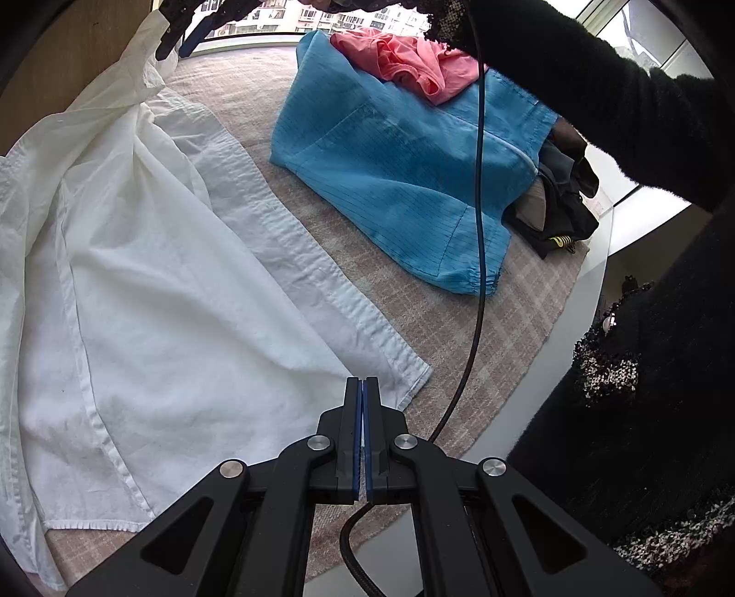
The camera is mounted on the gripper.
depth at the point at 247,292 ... 16 cm.
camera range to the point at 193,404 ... 14 cm.
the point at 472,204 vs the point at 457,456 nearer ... The point at 457,456.
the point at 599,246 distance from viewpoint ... 48 cm.
